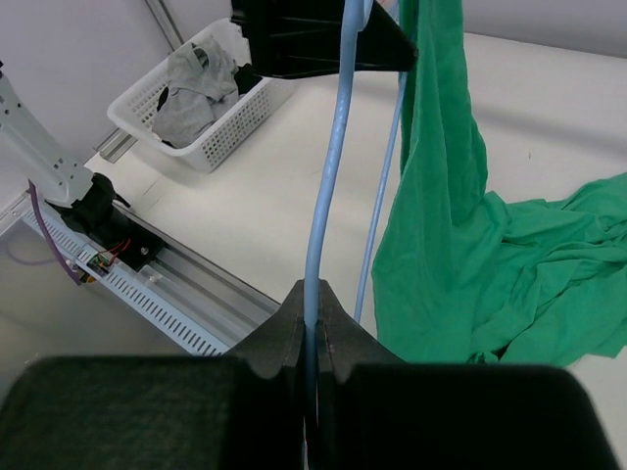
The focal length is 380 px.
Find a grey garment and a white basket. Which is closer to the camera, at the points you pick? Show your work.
Grey garment: pixel (201, 69), depth ≈ 68.0 cm
White basket: pixel (131, 112), depth ≈ 77.7 cm
Depths: 68.0 < 77.7
Closer: grey garment
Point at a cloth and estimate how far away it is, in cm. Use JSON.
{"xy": [484, 279], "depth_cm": 49.2}
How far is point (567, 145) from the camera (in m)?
0.621
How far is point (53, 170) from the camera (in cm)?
51.6
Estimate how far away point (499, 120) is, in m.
0.674
